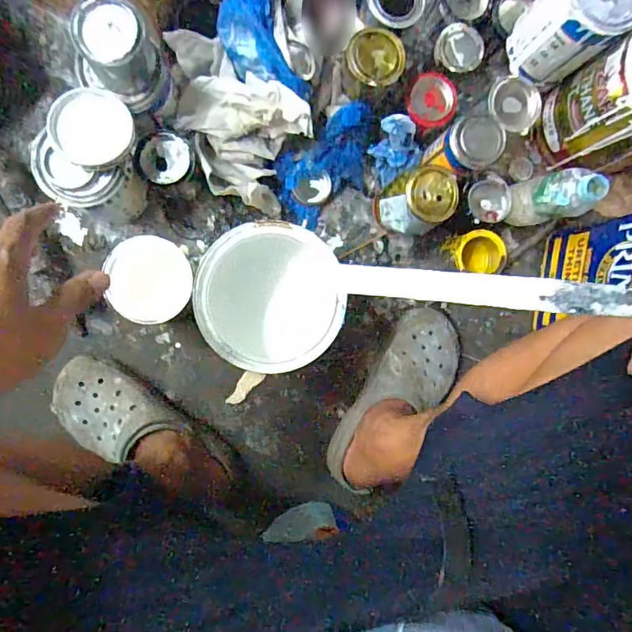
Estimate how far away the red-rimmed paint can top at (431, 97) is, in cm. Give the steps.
Edge pixels: (431, 71), (431, 130)
Physical size ≈ 8.2 cm
Size in the image = 130 - 71 = 59 px
Focal length ≈ 490 px
Depth = focal length × physical size / size in the image = 490 × 8.2 / 59 = 68.1 cm
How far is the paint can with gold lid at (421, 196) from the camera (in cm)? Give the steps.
Edge pixels: (384, 229), (455, 176)
Physical size ≈ 12.5 cm
Size in the image = √((455 - 384)² + (229 - 176)²) = 89 px
Depth = focal length × physical size / size in the image = 490 × 12.5 / 89 = 68.8 cm
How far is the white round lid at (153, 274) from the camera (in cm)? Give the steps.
Edge pixels: (102, 270), (192, 270)
Physical size ≈ 10.9 cm
Size in the image = 192 - 102 = 90 px
Depth = focal length × physical size / size in the image = 490 × 10.9 / 90 = 59.3 cm
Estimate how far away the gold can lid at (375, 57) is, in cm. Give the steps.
Edge pixels: (344, 57), (406, 57)
Physical size ≈ 7.8 cm
Size in the image = 406 - 344 = 62 px
Depth = focal length × physical size / size in the image = 490 × 7.8 / 62 = 61.6 cm
